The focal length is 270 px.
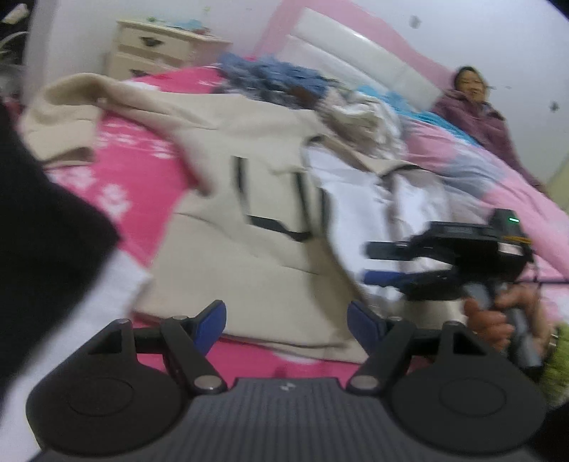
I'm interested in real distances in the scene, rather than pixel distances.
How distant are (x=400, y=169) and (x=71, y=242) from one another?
0.659 metres

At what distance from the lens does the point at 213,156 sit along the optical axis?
0.341 metres

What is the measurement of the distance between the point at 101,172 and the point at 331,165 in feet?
1.382

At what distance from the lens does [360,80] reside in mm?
1154

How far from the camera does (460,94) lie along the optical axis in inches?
35.16

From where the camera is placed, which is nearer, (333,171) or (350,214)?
(350,214)

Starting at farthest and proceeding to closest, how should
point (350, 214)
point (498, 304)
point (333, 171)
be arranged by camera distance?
point (333, 171) → point (350, 214) → point (498, 304)

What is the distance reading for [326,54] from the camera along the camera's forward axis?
3.618 ft

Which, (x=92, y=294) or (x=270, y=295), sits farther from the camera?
(x=270, y=295)

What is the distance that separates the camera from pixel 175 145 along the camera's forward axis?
0.333m

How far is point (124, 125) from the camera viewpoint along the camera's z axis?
1.049ft

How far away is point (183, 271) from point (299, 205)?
0.202 meters

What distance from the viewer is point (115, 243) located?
0.183 meters

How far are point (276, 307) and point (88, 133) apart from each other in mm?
306

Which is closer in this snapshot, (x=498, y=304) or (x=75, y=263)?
(x=75, y=263)

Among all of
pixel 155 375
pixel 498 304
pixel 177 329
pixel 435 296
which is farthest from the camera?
pixel 435 296

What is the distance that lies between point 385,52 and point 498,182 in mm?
1032

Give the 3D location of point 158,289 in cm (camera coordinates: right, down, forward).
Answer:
(-10.2, 3.6, 19.6)

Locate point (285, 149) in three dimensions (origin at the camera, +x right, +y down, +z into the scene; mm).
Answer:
(3, -175, 466)

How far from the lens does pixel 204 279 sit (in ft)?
0.744

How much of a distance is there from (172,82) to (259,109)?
24.8cm

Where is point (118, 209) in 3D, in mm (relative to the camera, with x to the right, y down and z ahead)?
(-167, -35, 230)

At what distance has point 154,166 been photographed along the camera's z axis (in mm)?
296
